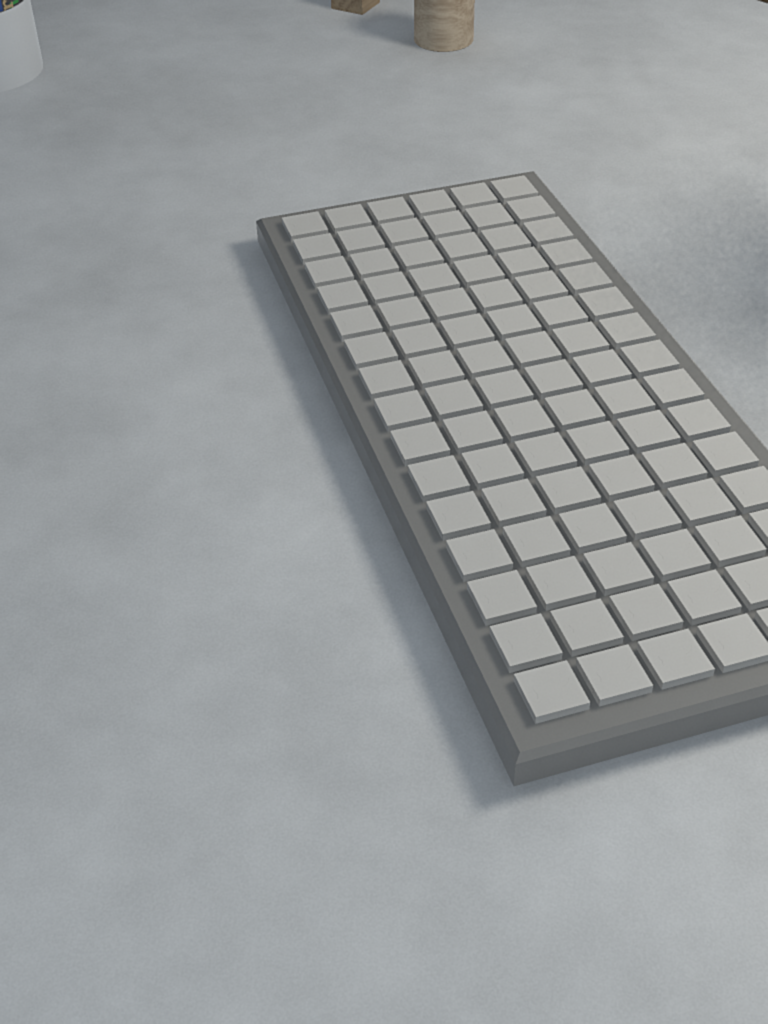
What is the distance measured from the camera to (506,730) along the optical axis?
13.85 inches

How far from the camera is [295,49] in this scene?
718 mm

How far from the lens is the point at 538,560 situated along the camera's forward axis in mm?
397

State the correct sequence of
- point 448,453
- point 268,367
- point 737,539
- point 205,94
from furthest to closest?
point 205,94, point 268,367, point 448,453, point 737,539

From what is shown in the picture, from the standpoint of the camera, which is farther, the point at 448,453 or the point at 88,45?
the point at 88,45

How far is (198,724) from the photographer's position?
372 mm

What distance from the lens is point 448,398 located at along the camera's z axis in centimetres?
45.5

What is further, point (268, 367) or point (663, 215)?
point (663, 215)

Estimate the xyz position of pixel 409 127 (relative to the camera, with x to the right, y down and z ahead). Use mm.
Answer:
(13, -192, 646)

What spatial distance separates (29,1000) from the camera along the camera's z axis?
0.311 meters

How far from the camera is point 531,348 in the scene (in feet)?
1.562

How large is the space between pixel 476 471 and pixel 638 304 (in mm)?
122

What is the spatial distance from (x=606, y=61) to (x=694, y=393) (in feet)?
1.041

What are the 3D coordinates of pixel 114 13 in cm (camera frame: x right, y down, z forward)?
(-15.9, -29.4, 76.1)

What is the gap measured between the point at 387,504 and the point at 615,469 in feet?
0.250

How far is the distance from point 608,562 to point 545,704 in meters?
0.060

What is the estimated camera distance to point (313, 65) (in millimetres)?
702
